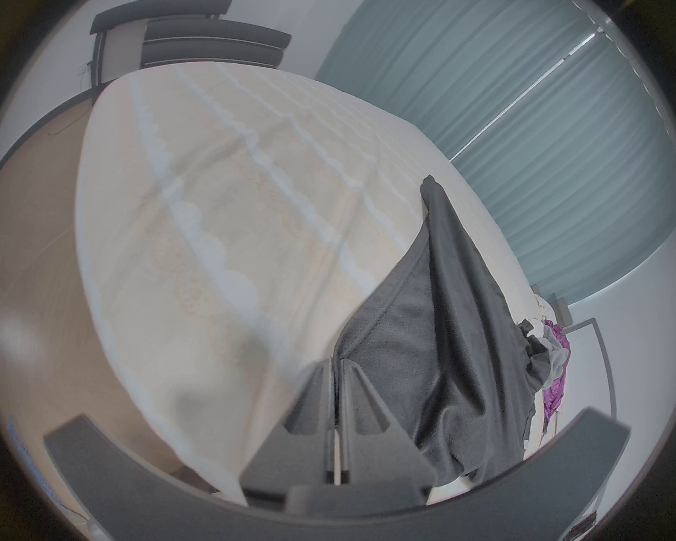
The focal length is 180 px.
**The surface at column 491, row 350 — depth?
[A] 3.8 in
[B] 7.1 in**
[B]

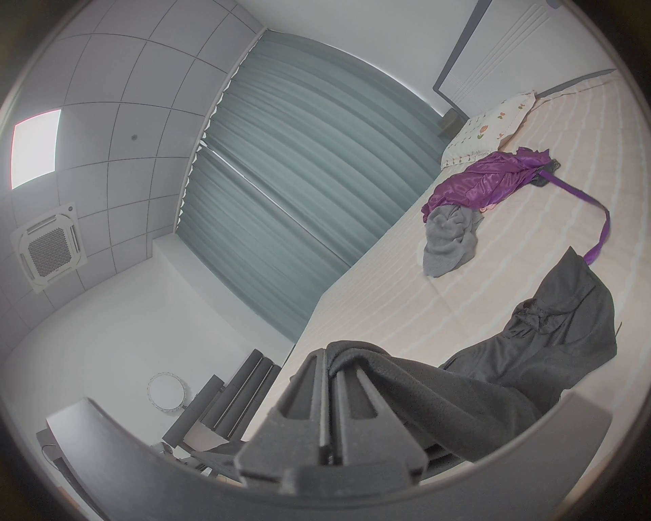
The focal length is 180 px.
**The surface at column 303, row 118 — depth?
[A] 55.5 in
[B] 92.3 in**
[A]

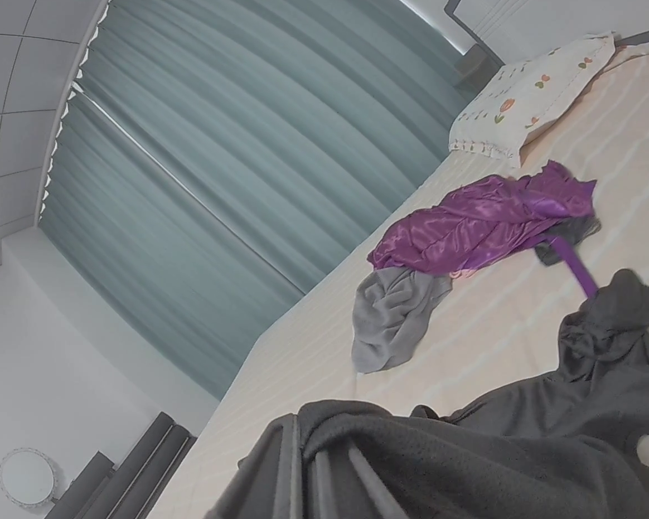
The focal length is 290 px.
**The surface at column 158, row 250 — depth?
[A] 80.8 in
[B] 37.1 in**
[A]

